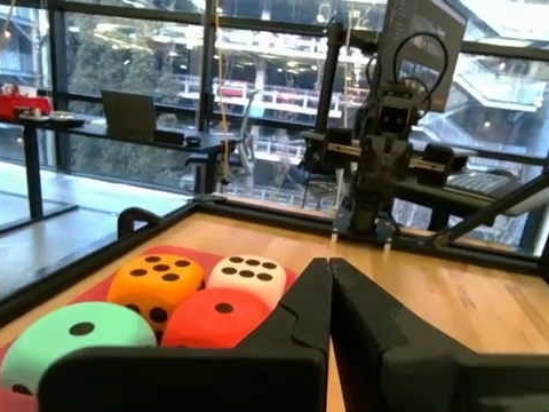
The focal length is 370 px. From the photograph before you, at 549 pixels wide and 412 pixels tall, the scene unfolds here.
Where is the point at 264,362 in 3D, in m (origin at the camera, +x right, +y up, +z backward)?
(-0.001, -0.015, -0.035)

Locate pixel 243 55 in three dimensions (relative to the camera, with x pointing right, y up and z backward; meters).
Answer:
(-0.217, 1.052, -2.606)

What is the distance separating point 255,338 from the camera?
0.202 feet

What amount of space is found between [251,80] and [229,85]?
0.543 ft

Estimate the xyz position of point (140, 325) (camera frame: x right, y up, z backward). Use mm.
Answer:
(-97, -87, -271)

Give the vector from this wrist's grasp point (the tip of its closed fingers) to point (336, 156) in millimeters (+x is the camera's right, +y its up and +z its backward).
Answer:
(87, 100, -486)

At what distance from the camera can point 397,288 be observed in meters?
0.516

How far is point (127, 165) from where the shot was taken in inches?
127.02

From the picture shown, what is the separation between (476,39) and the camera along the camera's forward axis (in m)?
2.293

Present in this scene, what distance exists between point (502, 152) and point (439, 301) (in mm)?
2394

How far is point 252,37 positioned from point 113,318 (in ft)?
8.528

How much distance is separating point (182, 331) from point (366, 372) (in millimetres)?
225

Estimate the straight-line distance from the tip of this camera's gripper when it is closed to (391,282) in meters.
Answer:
0.461

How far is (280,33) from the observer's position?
2.501 meters

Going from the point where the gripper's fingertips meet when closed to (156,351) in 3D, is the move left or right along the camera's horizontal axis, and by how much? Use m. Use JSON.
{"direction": "left", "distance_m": 0.026}

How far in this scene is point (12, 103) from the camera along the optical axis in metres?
2.230

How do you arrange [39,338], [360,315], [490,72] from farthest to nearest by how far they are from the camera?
[490,72]
[39,338]
[360,315]

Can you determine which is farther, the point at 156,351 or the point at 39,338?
the point at 39,338

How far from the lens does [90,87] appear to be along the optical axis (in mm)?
2987

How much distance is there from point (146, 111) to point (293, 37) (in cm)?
111.1

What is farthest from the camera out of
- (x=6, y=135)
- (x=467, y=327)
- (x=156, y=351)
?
(x=6, y=135)

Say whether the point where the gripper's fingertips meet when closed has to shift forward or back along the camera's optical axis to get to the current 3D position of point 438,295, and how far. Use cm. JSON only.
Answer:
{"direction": "forward", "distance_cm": 40.2}

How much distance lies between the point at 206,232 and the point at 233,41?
2300mm

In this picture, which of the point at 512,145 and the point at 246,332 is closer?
the point at 246,332

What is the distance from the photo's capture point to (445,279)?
0.558 m

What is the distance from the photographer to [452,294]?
1.688 feet
